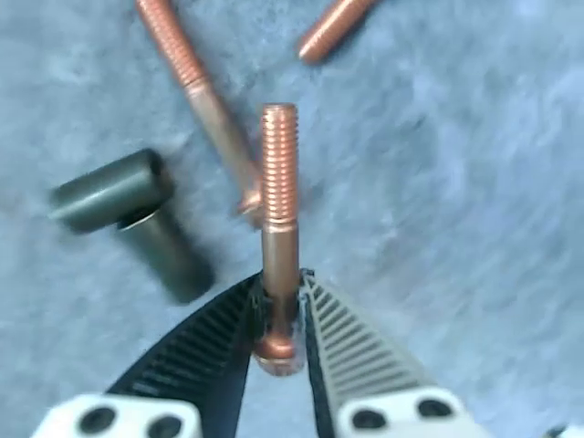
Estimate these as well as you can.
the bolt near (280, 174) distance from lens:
10.7 cm
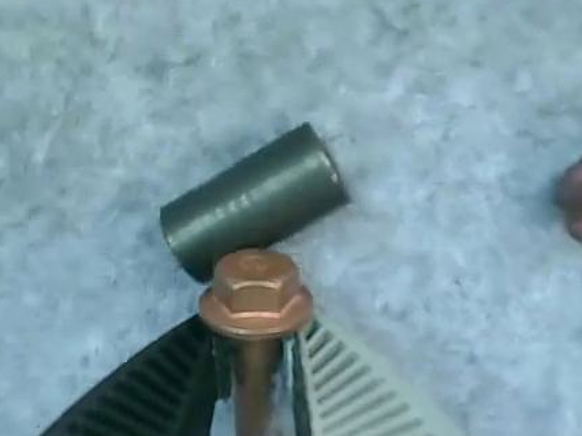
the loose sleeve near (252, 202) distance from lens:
11.6 cm
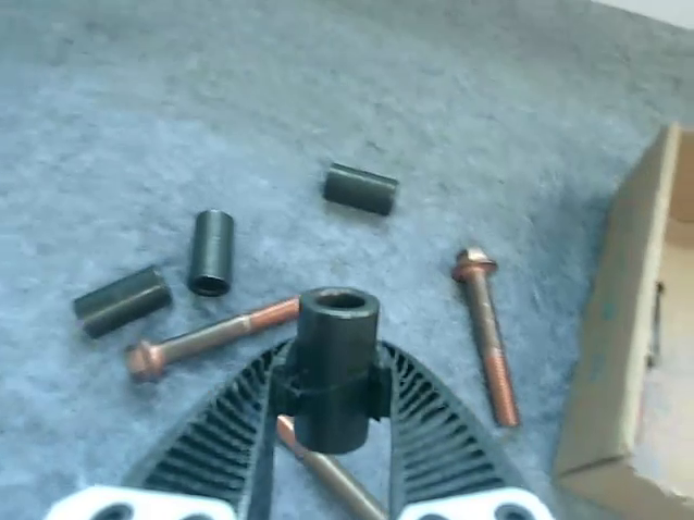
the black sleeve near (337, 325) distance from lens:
11.0 cm
